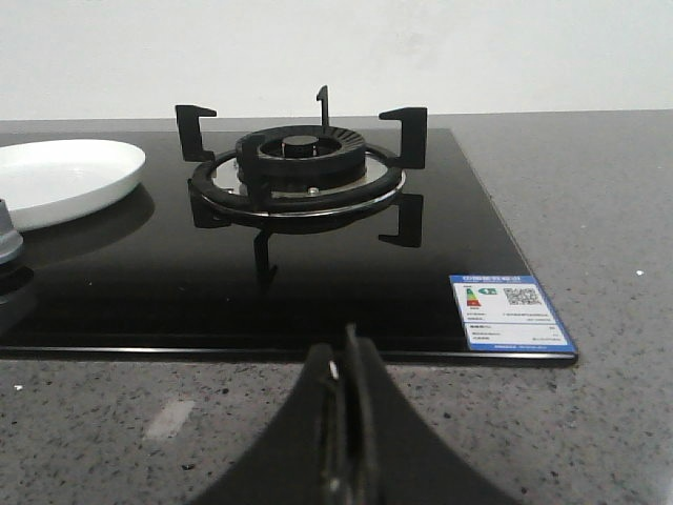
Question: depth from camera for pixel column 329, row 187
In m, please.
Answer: 0.395 m, roughly.

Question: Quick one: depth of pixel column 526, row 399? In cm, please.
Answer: Depth: 21.0 cm.

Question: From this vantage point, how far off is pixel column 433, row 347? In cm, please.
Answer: I'd estimate 23.2 cm.

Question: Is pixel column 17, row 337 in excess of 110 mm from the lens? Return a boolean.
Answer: true

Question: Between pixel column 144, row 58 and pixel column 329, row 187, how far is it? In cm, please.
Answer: The distance is about 41.1 cm.

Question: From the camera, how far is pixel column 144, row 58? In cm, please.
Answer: Around 66.9 cm.

